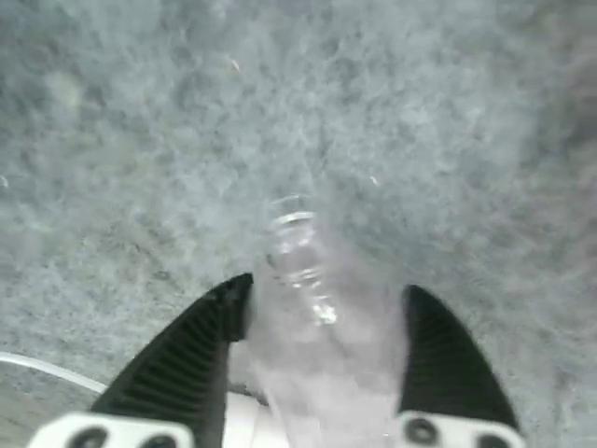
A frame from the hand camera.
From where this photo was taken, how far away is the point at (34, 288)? I'd say 5.4 inches.
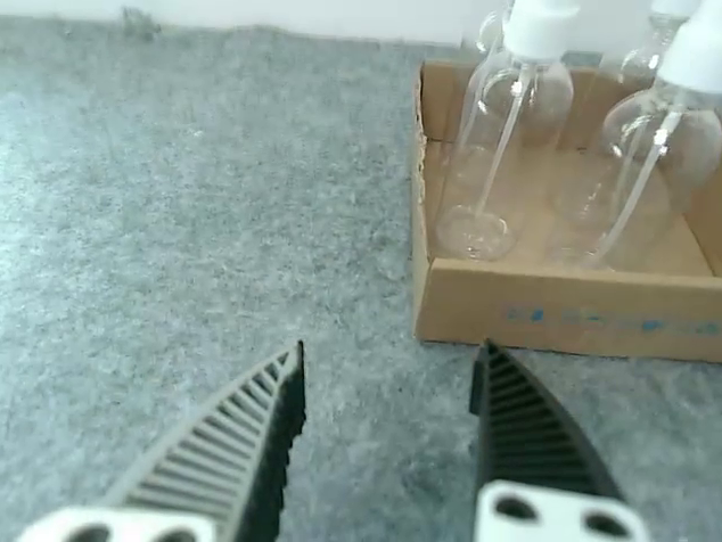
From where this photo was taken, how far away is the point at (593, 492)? I'd say 3.2 inches.
